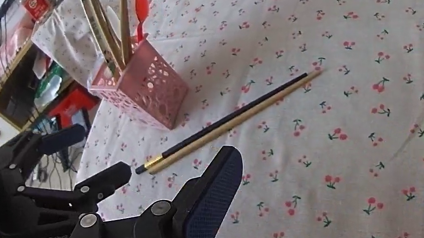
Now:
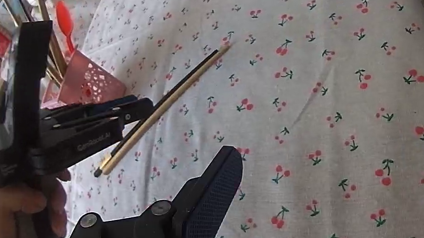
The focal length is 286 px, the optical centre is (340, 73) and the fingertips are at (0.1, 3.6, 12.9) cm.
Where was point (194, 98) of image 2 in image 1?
[276, 117]
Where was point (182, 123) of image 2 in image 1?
[260, 140]
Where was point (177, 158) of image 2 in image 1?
[251, 175]
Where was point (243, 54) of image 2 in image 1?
[336, 84]
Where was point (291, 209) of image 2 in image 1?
out of view
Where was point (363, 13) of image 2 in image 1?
out of view
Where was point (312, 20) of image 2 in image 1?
[409, 63]
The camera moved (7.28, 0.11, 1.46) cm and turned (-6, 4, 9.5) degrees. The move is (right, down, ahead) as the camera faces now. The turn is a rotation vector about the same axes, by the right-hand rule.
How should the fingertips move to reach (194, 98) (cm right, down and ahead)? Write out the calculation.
Match in image 1: (276, 117)
Lens distortion: too large to triangulate
Depth ≈ 26.5 cm
Right of the camera ≈ -15.0 cm
Down from the camera ≈ 2.6 cm
From the fingertips = (right, down, depth) − fingertips = (-15.0, 2.6, 26.5) − (0.1, 3.6, 12.9) = (-15.1, -1.0, 13.6) cm
Is that point where the fingertips would close? no
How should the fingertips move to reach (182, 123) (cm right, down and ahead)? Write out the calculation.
Match in image 1: (260, 140)
Lens distortion: too large to triangulate
Depth ≈ 25.5 cm
Right of the camera ≈ -16.0 cm
Down from the camera ≈ 5.1 cm
From the fingertips = (right, down, depth) − fingertips = (-16.0, 5.1, 25.5) − (0.1, 3.6, 12.9) = (-16.1, 1.5, 12.6) cm
Is that point where the fingertips would close? no
